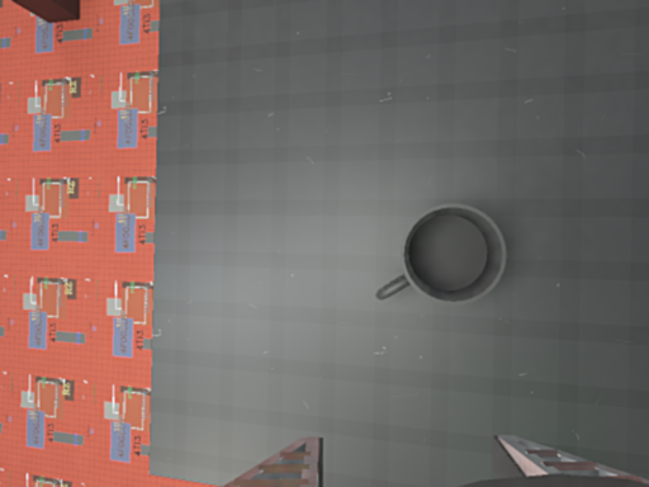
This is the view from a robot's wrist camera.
<question>Pixel x=94, y=79 or pixel x=350, y=287, which one's closer?</question>
<answer>pixel x=350, y=287</answer>
<question>Pixel x=109, y=355 or the mug at pixel x=450, y=255, which one's closer?</question>
<answer>mug at pixel x=450, y=255</answer>
<question>Estimate depth: pixel x=510, y=235. (Unit: centimeters) No need to be exact.</question>
<answer>43</answer>
<question>Quick one: depth of pixel x=283, y=274? (Unit: centimeters) No need to be exact.</question>
<answer>48</answer>
<question>What depth would a depth sensor at the camera report for pixel x=359, y=389? (Unit: centimeters) No need to be exact.</question>
<answer>46</answer>
<question>70 centimeters: is pixel x=440, y=20 farther than that from the camera? Reply YES or NO.</question>
<answer>NO</answer>
